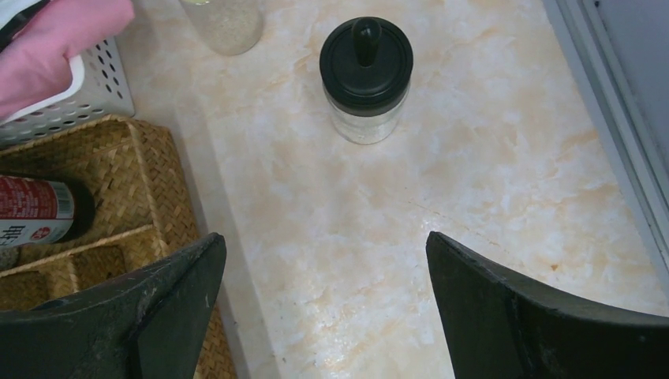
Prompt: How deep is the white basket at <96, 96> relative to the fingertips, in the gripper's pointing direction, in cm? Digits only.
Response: 17.4

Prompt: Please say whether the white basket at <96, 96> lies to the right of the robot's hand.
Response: Nope.

